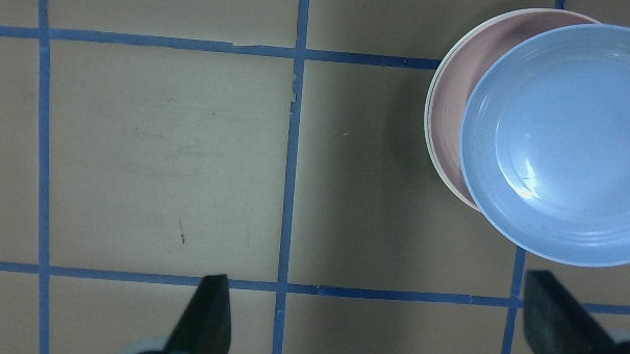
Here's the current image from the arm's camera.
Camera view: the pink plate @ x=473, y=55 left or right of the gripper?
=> right
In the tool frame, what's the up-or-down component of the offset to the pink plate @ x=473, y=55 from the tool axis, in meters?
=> 0.075 m up
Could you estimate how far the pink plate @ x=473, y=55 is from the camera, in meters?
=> roughly 0.448 m
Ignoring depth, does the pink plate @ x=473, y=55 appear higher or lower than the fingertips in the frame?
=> higher
